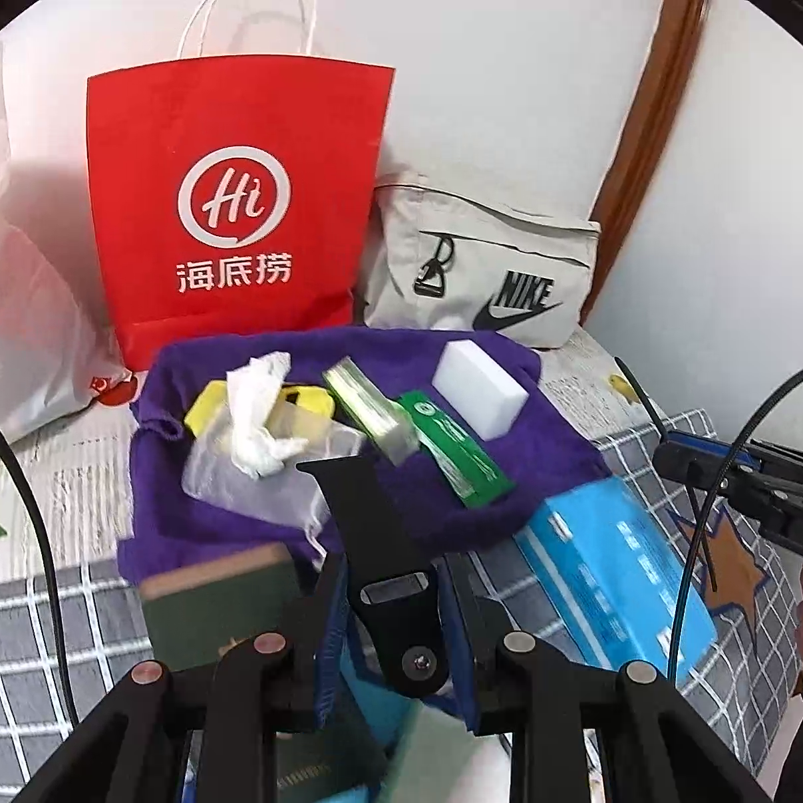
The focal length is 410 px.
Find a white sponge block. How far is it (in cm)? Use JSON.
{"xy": [482, 389], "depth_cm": 33.6}
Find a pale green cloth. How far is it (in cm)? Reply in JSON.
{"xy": [432, 758], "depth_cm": 17.8}
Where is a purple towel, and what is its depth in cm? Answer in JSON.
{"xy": [432, 492], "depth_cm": 29.9}
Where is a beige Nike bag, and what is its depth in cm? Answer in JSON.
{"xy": [485, 279], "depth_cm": 38.3}
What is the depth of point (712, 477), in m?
0.147
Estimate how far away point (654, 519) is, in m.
0.342
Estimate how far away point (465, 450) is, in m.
0.332
